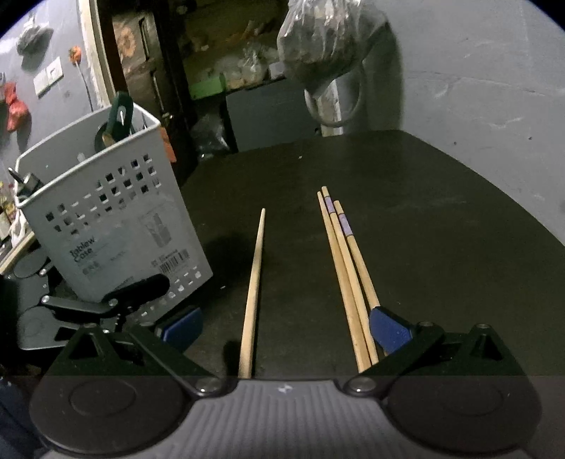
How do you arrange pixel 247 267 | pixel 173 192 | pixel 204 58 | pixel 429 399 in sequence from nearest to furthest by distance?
pixel 429 399 → pixel 173 192 → pixel 247 267 → pixel 204 58

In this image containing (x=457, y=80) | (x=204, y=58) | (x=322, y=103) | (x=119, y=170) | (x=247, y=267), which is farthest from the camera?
(x=204, y=58)

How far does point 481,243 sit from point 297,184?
9.78 inches

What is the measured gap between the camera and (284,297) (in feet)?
0.660

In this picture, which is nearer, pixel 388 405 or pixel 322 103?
pixel 388 405

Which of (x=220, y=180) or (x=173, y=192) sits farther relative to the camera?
(x=220, y=180)

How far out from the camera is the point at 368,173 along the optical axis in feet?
1.156

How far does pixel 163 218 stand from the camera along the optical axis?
17.9 cm

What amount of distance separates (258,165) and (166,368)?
17.37 inches

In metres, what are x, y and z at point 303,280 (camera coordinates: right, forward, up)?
(0.013, 0.211, -0.027)

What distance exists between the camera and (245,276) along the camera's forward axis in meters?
0.227

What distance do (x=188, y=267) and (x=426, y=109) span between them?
0.486 metres

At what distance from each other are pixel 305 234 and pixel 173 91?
1599mm

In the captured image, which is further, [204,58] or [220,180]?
[204,58]

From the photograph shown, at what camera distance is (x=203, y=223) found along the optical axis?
0.318 m

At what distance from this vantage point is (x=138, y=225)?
16.5 centimetres

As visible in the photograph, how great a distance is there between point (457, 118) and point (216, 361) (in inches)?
17.93

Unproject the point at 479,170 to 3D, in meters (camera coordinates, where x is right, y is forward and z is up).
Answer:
(0.290, 0.304, 0.117)

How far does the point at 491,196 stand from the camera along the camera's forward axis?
25.6 centimetres

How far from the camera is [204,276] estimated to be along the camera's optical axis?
0.743 feet

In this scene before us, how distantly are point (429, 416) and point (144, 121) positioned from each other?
23.7 cm

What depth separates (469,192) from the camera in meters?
0.272

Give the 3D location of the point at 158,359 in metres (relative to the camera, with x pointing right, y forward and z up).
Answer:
(-0.037, 0.064, -0.032)
